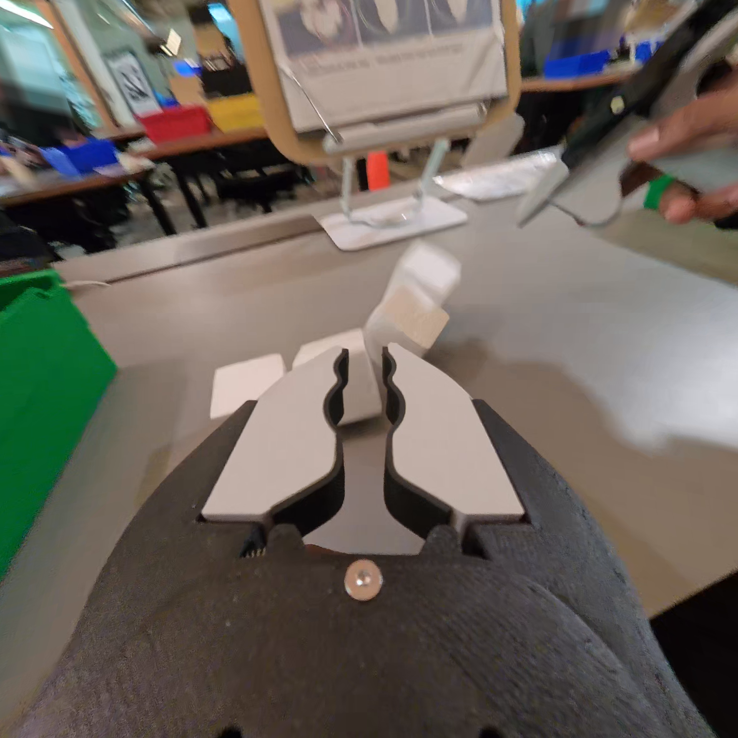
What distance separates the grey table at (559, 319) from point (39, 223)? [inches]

The actual distance between the grey table at (559, 319) and point (39, 223) is close to 80.8 inches.

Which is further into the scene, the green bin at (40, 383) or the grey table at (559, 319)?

Looking at the green bin at (40, 383) and the grey table at (559, 319), the one further back is the grey table.

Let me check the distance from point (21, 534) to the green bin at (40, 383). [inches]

The Euclidean distance from point (21, 534) to the green bin at (40, 383) measures 4.0 inches.

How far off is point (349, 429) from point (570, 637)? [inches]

The direct distance between point (570, 637) and point (349, 429) works out to 7.8 inches.

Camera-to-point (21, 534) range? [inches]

Point (21, 534) has a depth from the camera of 7.8 inches.

